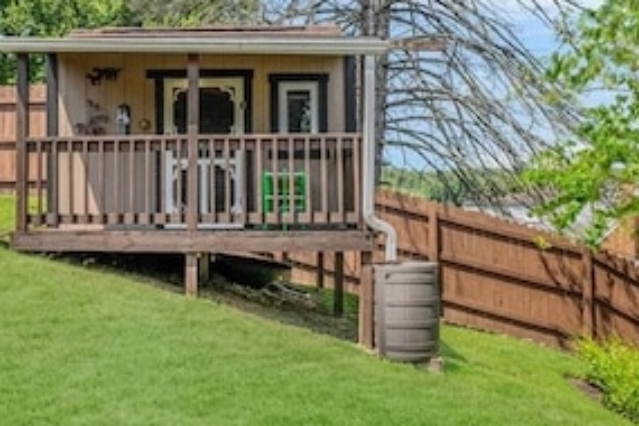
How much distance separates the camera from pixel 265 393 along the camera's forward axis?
592 centimetres

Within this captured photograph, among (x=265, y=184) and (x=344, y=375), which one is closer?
(x=344, y=375)

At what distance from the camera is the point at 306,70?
11367 mm

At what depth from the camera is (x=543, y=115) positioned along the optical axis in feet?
47.2

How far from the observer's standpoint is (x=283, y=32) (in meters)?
11.3

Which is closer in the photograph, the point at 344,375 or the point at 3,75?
the point at 344,375

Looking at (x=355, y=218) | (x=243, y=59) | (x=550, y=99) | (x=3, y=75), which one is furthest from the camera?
(x=3, y=75)

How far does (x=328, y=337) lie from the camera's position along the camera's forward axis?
8.39 metres

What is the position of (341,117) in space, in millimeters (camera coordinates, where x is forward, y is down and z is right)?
(11395, -1176, 255)

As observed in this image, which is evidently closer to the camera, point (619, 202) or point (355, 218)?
point (355, 218)

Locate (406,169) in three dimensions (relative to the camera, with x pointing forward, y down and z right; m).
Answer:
(15.49, -0.73, 1.41)

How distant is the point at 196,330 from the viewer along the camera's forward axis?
7.26 meters

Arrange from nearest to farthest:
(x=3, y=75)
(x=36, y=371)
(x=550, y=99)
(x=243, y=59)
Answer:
(x=36, y=371), (x=243, y=59), (x=550, y=99), (x=3, y=75)

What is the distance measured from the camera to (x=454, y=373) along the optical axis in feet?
25.6

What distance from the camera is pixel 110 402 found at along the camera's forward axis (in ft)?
17.7

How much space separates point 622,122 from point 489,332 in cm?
325

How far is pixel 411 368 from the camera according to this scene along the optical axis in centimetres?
748

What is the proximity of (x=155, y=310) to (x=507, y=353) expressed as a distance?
467 cm

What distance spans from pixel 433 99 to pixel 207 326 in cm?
841

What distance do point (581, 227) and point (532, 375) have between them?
16.3 ft

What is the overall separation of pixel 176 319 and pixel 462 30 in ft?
29.5

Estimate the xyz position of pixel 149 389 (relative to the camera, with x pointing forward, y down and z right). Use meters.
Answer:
(5.70, 1.12, -1.08)

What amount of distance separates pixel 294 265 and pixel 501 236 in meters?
3.03
